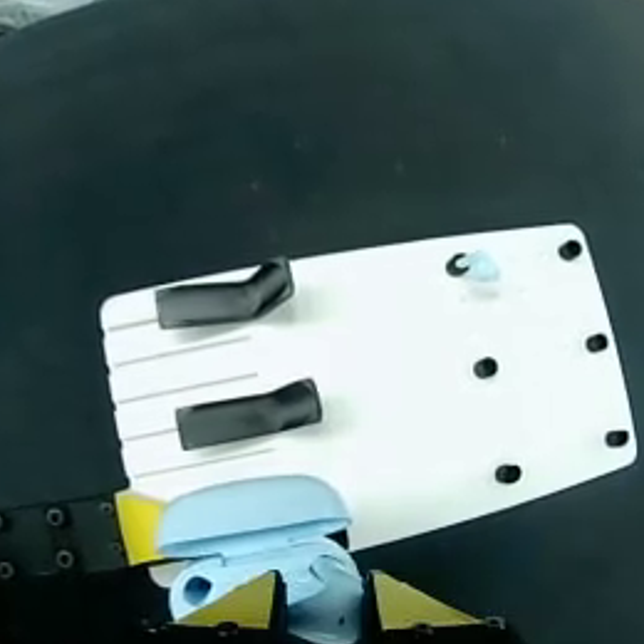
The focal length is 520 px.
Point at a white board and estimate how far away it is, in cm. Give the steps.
Pixel: (392, 333)
Endpoints: (345, 254), (394, 537)
Size in the image = sqrt((394 - 345)^2 + (537 - 254)^2) = 287 px
Physical size: about 15.7 cm
Depth = focal length * physical size / size in the image = 520 * 15.7 / 287 = 28.4 cm
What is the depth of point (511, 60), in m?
0.330
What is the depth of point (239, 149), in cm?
29.6
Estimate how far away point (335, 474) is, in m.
0.268
